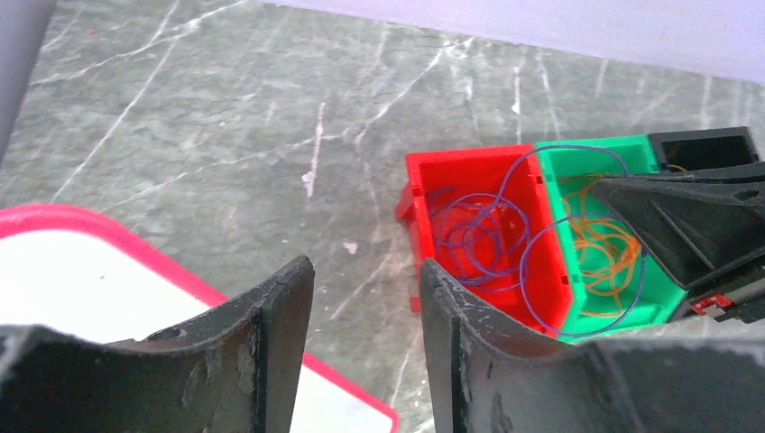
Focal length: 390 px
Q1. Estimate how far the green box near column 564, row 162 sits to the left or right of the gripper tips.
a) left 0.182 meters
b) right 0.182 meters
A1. b) right 0.182 meters

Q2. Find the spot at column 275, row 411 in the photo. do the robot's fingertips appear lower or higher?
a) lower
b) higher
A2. b) higher

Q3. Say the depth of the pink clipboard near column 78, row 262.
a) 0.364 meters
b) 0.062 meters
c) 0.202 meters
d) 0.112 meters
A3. d) 0.112 meters

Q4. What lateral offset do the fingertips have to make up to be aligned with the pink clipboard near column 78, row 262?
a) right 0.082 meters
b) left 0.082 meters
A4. b) left 0.082 meters

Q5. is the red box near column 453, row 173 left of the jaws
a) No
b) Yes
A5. a) No

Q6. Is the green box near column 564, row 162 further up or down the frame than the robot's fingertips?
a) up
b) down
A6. a) up

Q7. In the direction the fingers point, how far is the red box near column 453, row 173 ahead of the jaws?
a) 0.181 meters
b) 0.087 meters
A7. a) 0.181 meters

